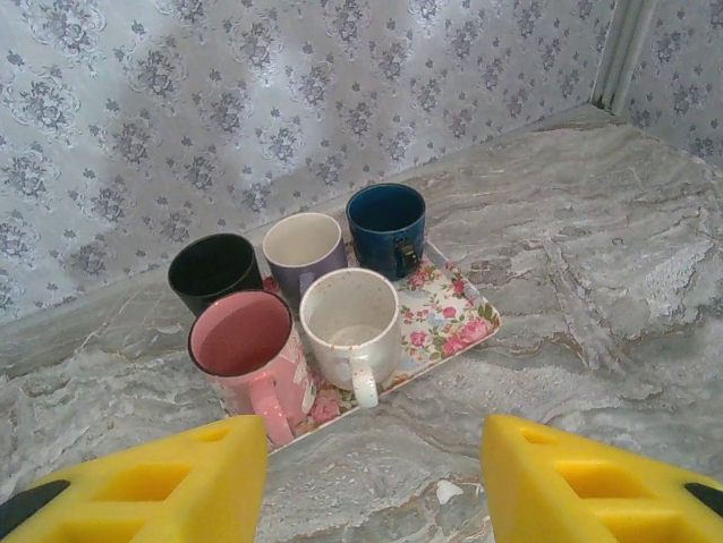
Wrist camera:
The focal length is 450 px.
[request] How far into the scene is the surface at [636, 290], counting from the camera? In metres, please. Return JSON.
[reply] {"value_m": 0.49}
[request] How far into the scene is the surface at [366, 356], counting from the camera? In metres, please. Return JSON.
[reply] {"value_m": 0.38}
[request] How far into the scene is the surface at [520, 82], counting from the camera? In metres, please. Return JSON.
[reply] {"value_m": 0.72}
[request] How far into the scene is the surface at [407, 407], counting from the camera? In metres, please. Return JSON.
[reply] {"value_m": 0.43}
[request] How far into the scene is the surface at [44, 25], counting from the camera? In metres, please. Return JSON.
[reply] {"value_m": 0.42}
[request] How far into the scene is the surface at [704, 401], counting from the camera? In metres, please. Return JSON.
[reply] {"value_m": 0.40}
